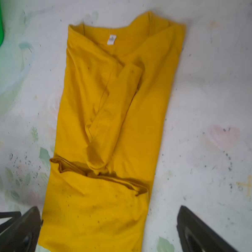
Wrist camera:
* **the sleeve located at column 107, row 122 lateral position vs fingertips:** 1 mm right
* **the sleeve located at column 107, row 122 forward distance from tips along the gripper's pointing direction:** 164 mm
